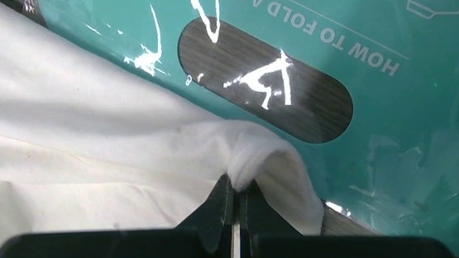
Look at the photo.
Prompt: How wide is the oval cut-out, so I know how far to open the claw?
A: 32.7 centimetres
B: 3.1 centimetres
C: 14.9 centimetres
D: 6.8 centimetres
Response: B

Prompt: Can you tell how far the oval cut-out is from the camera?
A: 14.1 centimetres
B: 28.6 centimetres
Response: A

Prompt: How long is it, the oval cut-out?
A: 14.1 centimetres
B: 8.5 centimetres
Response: B

